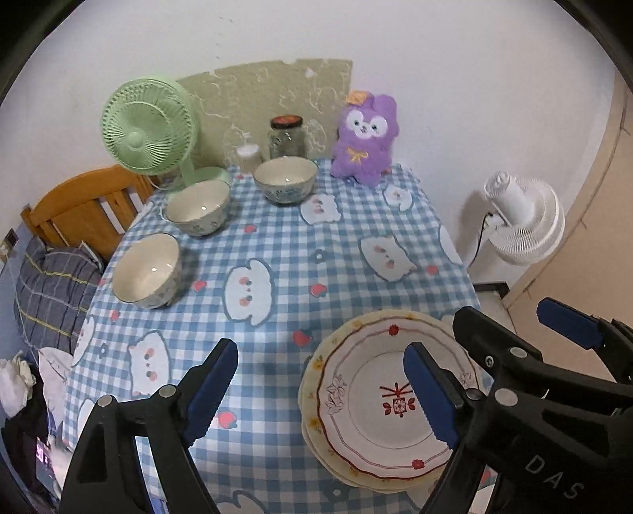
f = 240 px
<question>Give me the depth of the blue checked tablecloth at pixel (277, 253). Report lengths in cm. Digits only.</question>
<answer>39.7</answer>
<question>distance from camera to the green desk fan at pixel (148, 126)? Report lengths in cm. Digits only.</question>
<answer>27.5</answer>
<question>Camera distance of the spot at (334, 394)? Report lengths in cm. Digits only.</question>
<answer>22.2</answer>
<question>distance camera the spot at (248, 446)
Report lengths in cm. Digits only.</question>
<answer>22.1</answer>
